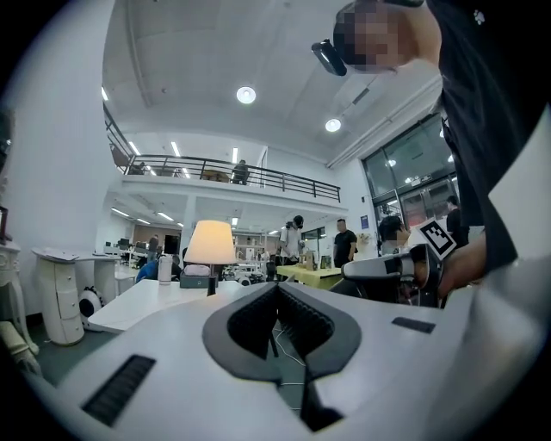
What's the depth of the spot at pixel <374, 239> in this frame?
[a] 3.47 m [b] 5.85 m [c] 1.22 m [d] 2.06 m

a

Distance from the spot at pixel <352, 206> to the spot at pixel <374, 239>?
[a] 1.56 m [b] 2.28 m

a

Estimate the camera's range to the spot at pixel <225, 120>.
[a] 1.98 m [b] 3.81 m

b

